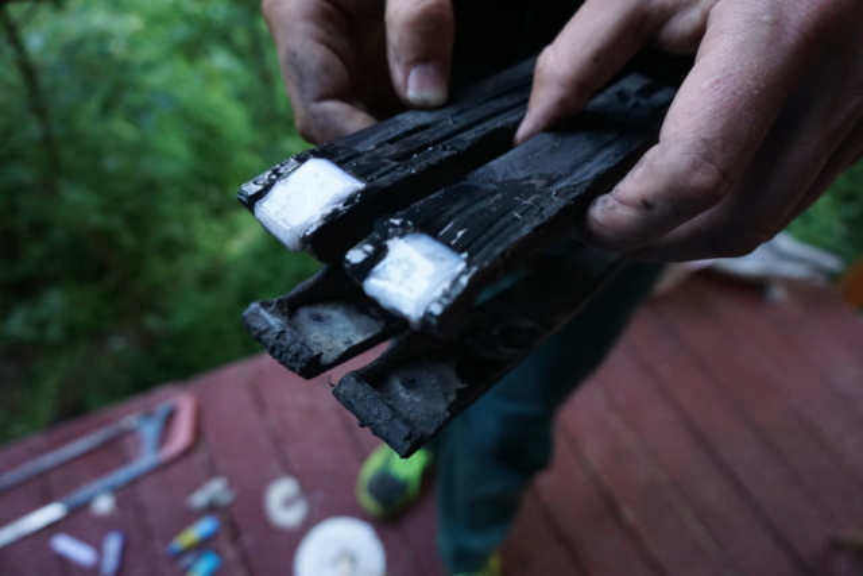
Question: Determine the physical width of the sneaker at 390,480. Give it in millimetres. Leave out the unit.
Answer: 110

